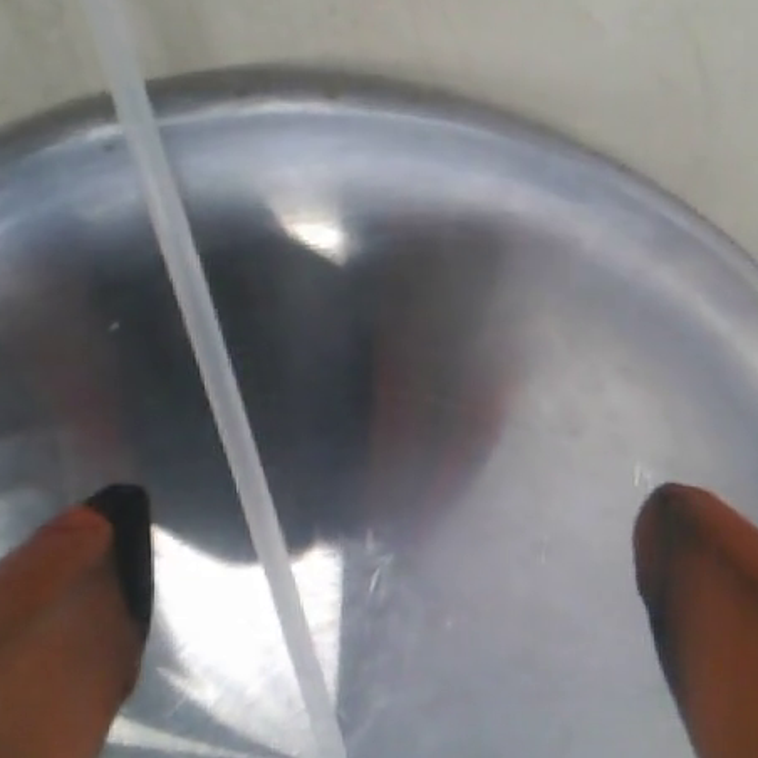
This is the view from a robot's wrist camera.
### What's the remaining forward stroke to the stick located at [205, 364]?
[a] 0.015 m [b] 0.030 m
b

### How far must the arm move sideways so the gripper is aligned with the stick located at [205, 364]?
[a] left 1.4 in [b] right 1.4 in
a

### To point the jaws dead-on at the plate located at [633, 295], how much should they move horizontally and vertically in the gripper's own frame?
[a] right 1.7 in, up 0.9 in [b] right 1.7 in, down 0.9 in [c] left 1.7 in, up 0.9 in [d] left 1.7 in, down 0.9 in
a

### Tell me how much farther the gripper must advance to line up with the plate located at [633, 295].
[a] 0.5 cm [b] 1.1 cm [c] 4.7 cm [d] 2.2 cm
c

